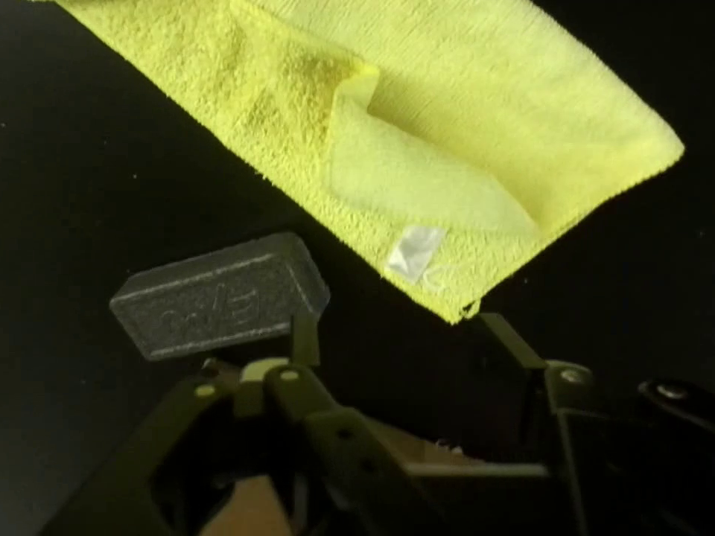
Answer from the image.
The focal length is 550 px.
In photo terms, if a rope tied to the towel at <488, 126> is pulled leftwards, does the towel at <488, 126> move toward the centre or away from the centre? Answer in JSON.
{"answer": "toward the centre"}
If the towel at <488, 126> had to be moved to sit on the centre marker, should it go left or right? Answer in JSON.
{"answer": "left"}
